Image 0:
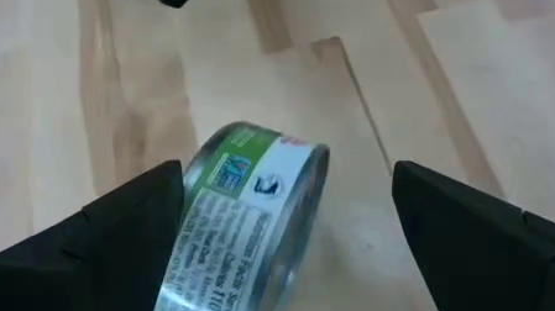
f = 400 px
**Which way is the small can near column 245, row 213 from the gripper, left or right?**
left

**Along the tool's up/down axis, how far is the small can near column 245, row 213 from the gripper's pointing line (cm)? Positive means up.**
-0.8

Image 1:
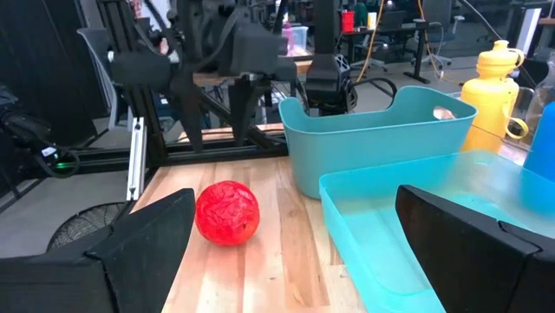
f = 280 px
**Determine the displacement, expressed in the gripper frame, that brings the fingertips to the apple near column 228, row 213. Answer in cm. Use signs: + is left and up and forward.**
[6.5, -12.0, 18.3]

